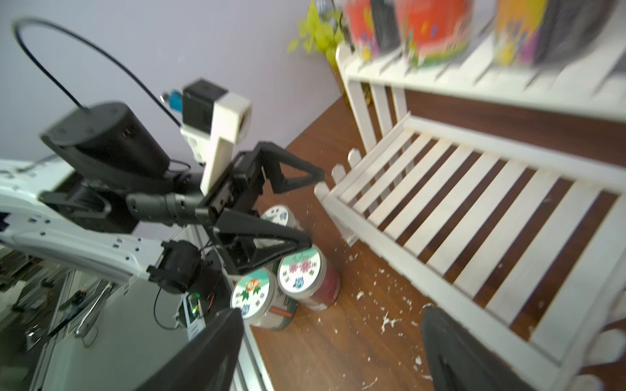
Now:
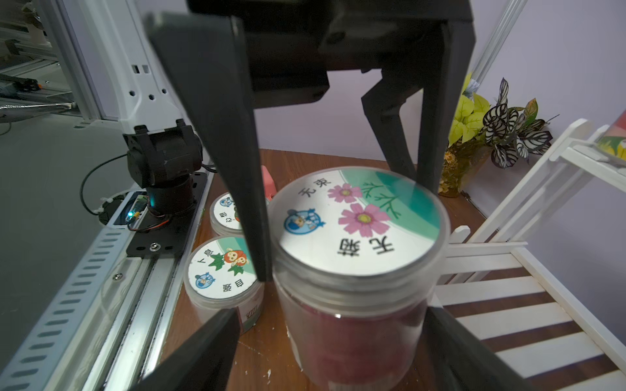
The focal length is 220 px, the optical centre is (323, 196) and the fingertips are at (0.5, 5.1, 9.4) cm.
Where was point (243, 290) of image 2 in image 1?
[266, 296]
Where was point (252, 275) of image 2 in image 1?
[266, 285]
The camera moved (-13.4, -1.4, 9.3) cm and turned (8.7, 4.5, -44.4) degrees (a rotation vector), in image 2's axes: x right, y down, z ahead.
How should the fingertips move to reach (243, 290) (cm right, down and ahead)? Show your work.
Same point in image 1: (266, 296)
Lens distortion: small, but non-square pixels can throw off triangulation
Depth by eye ≈ 24.6 cm
Right of the camera ≈ -9.0 cm
Down from the camera ≈ 9.8 cm
Offset = (right, down, depth) − fingertips = (-9.0, 9.8, 24.6) − (0.5, 5.1, 9.4) = (-9.5, 4.7, 15.2) cm
Between the fingers? no
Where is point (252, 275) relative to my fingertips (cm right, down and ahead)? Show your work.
Same point in image 1: (266, 285)
Lens distortion: small, but non-square pixels can throw off triangulation
Depth by eye ≈ 26.0 cm
Right of the camera ≈ -8.5 cm
Down from the camera ≈ 8.8 cm
Offset = (right, down, depth) − fingertips = (-8.5, 8.8, 26.0) − (0.5, 5.1, 9.4) = (-9.0, 3.7, 16.6) cm
Between the fingers? no
